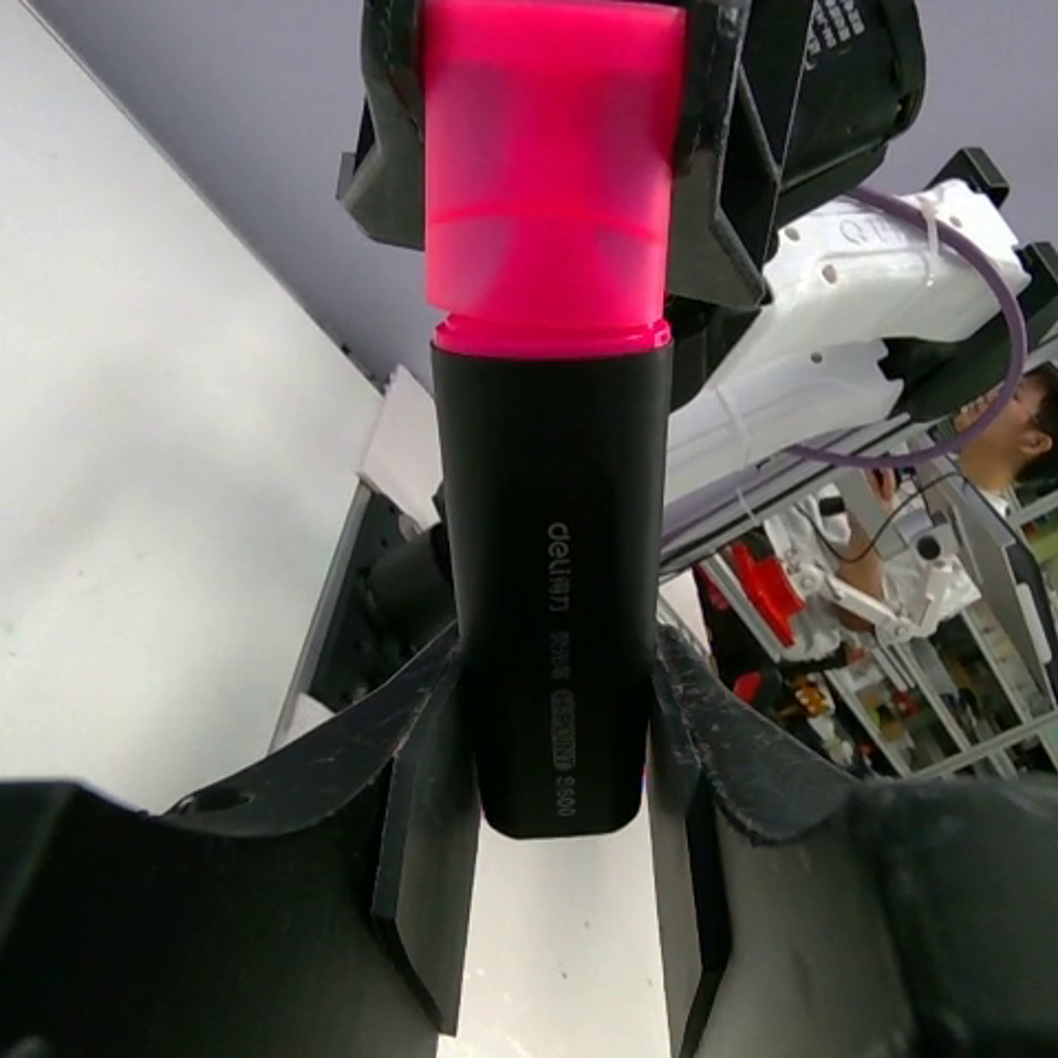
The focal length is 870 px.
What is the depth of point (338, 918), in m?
0.068
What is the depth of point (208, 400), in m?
0.496
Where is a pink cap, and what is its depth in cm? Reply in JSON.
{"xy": [552, 93], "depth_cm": 8.7}
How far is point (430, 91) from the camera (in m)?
0.091
